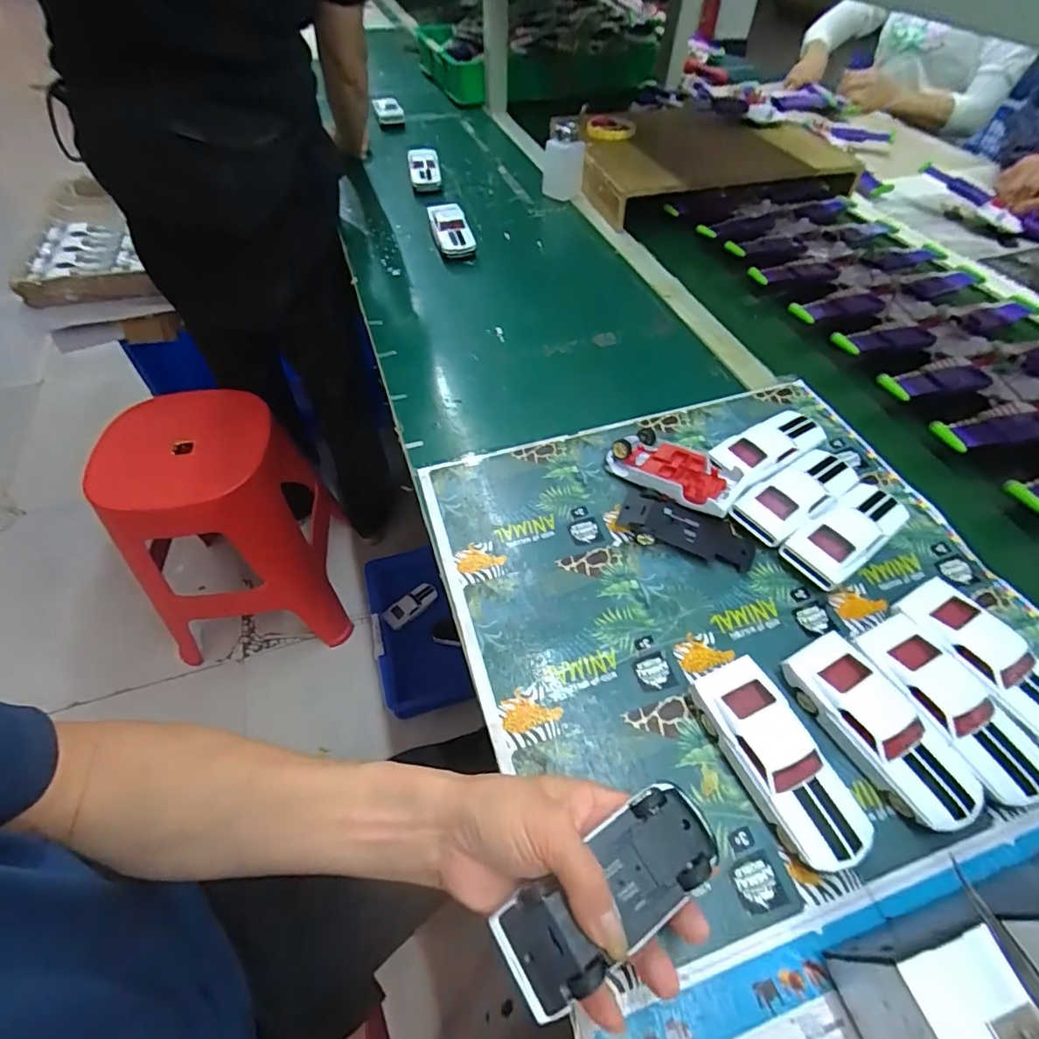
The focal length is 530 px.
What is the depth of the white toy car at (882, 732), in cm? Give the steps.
Edge pixels: (803, 648), (970, 825)
Physical size ≈ 16.7 cm
Size in pixels = √((970 − 803)² + (825 − 648)²) = 243 px
Distance = focal length × physical size ÷ size in pixels = 530 × 16.7 ÷ 243 = 36.4 cm
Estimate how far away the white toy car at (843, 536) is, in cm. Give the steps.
Edge pixels: (801, 574), (887, 492)
Physical size ≈ 10.4 cm
Size in pixels = √((887 − 801)² + (574 − 492)²) = 119 px
Distance = focal length × physical size ÷ size in pixels = 530 × 10.4 ÷ 119 = 46.3 cm
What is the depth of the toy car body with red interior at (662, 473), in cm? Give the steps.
Edge pixels: (612, 444), (735, 497)
Physical size ≈ 12.8 cm
Size in pixels = √((735 − 612)² + (497 − 444)²) = 134 px
Distance = focal length × physical size ÷ size in pixels = 530 × 12.8 ÷ 134 = 50.6 cm
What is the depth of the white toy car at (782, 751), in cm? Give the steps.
Edge pixels: (713, 669), (852, 868)
Physical size ≈ 16.1 cm
Size in pixels = √((852 − 713)² + (868 − 669)²) = 243 px
Distance = focal length × physical size ÷ size in pixels = 530 × 16.1 ÷ 243 = 35.1 cm
